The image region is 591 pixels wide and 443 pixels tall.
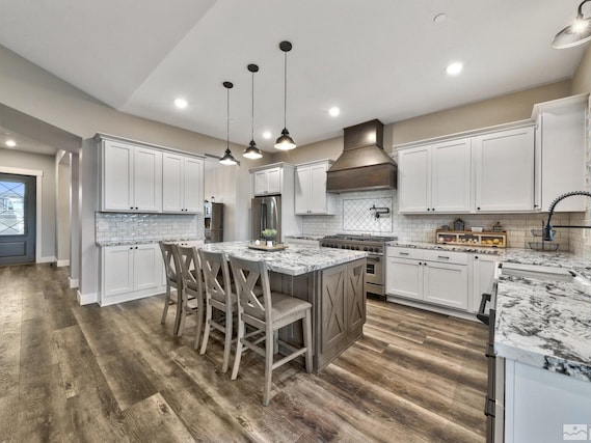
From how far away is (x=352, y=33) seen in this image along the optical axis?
7.60 ft

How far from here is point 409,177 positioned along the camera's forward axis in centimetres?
379

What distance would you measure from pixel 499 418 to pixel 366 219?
12.9 ft

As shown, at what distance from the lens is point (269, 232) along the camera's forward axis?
2958 millimetres

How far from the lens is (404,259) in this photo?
3.58m

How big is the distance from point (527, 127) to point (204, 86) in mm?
3901

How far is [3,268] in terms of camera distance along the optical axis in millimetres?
6007

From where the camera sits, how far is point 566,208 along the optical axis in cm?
253

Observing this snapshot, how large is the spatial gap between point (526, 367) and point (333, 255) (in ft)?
5.66

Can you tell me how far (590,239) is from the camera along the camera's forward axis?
2108 mm

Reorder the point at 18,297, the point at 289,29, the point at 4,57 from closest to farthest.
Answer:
the point at 289,29, the point at 4,57, the point at 18,297

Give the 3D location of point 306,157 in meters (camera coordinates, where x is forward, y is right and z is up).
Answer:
(5.49, 0.25, 1.39)

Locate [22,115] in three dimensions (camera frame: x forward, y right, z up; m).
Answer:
(3.25, -3.46, 1.34)

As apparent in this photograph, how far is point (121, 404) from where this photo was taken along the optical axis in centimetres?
177

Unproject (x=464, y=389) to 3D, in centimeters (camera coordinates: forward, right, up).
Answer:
(189, 127, -126)

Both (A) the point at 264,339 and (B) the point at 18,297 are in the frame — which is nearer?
(A) the point at 264,339

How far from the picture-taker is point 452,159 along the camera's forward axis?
11.2ft

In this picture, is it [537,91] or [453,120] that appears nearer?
[537,91]

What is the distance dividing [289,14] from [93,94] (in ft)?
10.8

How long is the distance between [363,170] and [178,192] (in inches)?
126

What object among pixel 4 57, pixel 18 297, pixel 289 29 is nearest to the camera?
pixel 289 29

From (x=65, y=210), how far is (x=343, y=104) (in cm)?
700
